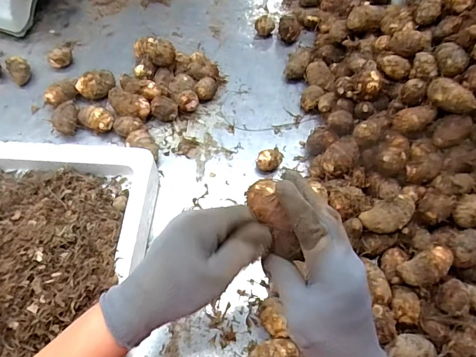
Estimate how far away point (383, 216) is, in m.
0.488
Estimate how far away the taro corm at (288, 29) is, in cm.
75.9
